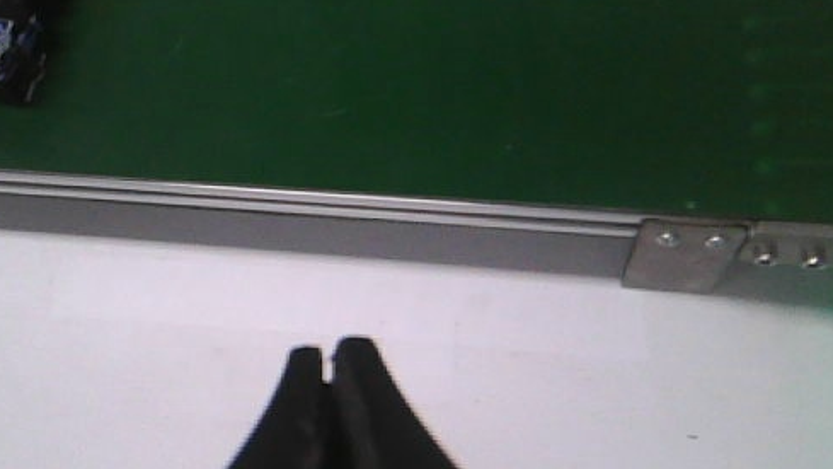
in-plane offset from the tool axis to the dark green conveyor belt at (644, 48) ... right: 11.5 cm / up: 0.8 cm
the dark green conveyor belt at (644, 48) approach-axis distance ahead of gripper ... 20.5 cm
